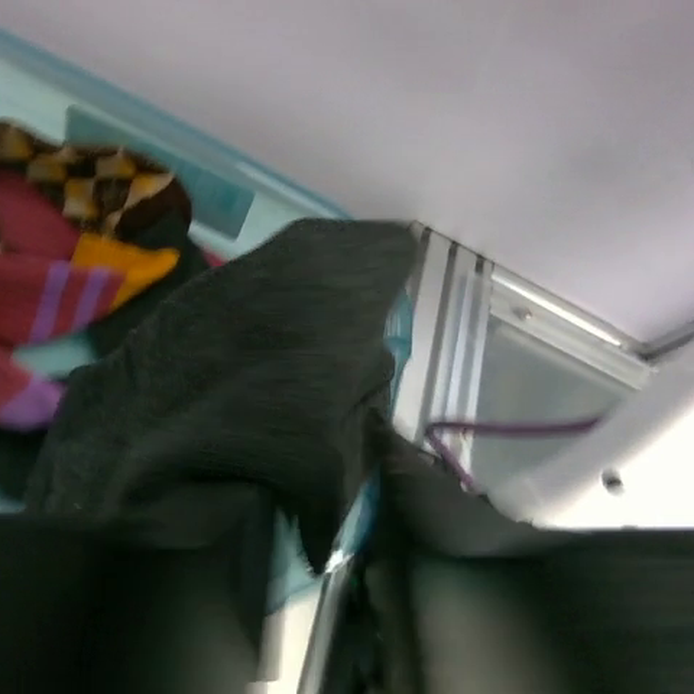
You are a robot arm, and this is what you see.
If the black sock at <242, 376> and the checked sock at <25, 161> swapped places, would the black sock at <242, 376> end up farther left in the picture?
yes
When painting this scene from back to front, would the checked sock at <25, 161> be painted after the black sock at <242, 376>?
no
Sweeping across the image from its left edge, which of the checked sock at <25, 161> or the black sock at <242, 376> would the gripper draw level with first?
the checked sock
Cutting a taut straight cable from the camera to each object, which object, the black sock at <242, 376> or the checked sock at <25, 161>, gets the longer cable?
the checked sock
